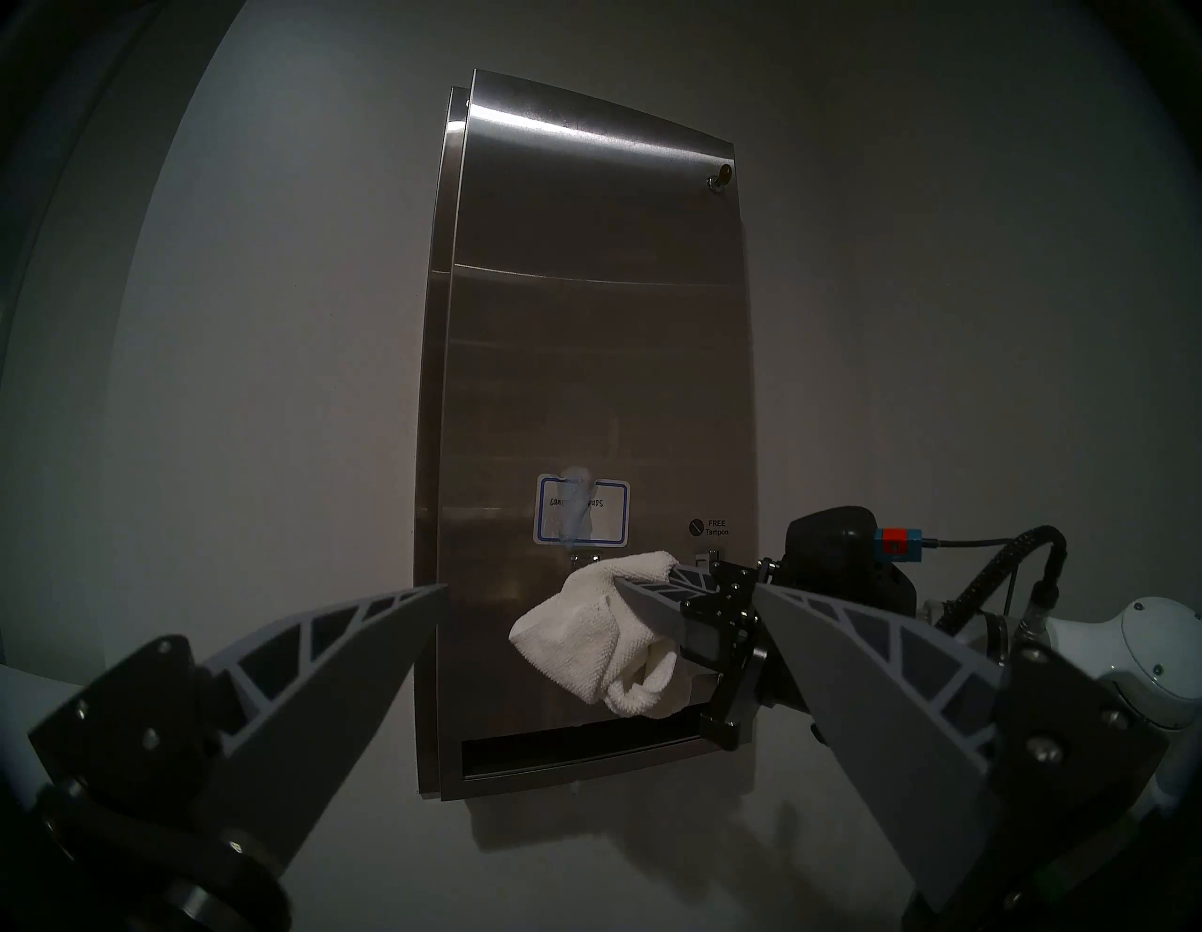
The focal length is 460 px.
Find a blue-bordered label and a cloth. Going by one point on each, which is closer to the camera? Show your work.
Blue-bordered label: pixel (582, 511), depth ≈ 39.9 cm
Cloth: pixel (584, 645), depth ≈ 27.9 cm
Comparison: 27.9 < 39.9
Answer: cloth
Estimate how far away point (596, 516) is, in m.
0.403
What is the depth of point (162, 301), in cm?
34.3
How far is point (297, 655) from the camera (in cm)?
7.2
